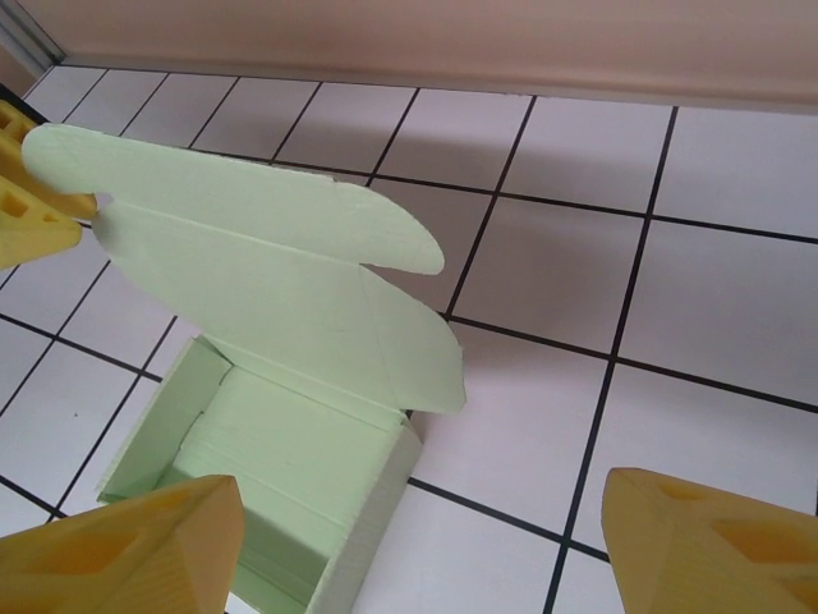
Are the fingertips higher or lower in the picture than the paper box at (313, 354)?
Lower
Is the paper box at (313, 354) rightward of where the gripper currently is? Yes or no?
No
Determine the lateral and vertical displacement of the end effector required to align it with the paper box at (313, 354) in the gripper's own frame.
Left 5.1cm, down 6.2cm
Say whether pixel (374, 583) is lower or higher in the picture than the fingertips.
Lower
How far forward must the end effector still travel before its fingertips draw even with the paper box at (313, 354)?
About 15.3cm
